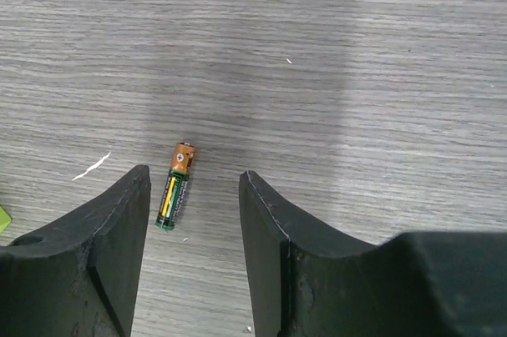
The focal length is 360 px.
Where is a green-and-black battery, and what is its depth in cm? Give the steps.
Pixel: (185, 151)
Edge pixels: (165, 229), (187, 143)
Apparent span = √((187 − 165)² + (229 − 143)²) = 89 px
Actual span ≈ 4.4 cm
Distance from the camera = focal length × actual span ÷ apparent span = 360 × 4.4 ÷ 89 = 17.8 cm
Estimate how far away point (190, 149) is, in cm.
17.6
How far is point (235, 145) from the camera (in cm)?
17.7
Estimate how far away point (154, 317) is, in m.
0.187
